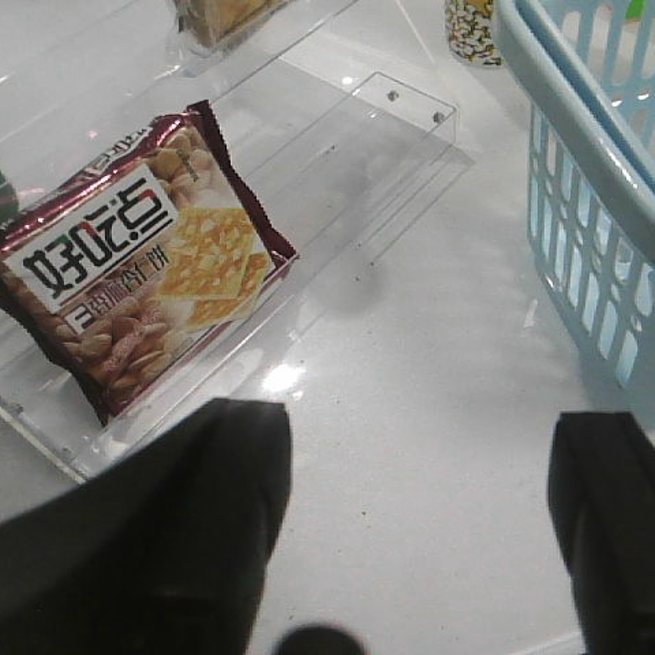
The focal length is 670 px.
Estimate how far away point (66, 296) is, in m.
0.33
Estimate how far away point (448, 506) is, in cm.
35.8
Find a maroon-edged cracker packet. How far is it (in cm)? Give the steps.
Pixel: (152, 249)
Endpoints: (35, 336), (246, 186)
Size in pixels = √((246 − 35)² + (336 − 186)²) = 259 px
Real size ≈ 13.5 cm
Depth = focal length × real size ÷ size in pixels = 670 × 13.5 ÷ 259 = 34.9 cm
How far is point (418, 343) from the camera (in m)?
0.42
